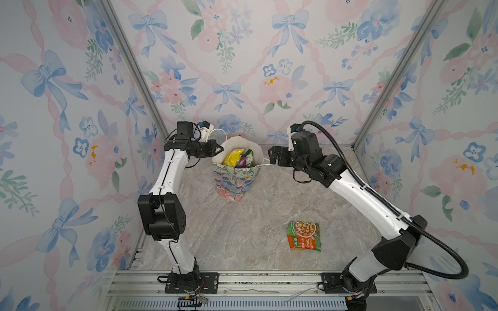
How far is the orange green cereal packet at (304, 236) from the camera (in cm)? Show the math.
Opposite edges: (303, 249), (305, 222)
Real size: about 11.8 cm
Size in the image = sqrt((305 - 303)^2 + (249 - 222)^2) = 27 px
Focal length: about 190 px
Distance = focal length * real size / size in the image = 190 * 11.8 / 27 = 83.0 cm
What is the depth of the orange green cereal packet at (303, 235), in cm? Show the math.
Opposite edges: (286, 234), (320, 236)
Real size: about 14.7 cm
Size in the image = sqrt((320 - 286)^2 + (236 - 234)^2) = 34 px
Distance = focal length * real size / size in the image = 190 * 14.7 / 34 = 82.1 cm
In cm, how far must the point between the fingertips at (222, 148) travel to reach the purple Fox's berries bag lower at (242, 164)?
11.3
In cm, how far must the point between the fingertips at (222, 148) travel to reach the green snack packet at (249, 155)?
14.1
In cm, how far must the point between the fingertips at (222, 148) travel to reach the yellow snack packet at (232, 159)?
6.9
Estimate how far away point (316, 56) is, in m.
0.863
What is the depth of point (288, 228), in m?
0.892
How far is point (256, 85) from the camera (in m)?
0.967
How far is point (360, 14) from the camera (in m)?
0.751
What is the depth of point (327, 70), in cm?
91.4
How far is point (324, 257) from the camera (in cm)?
82.0
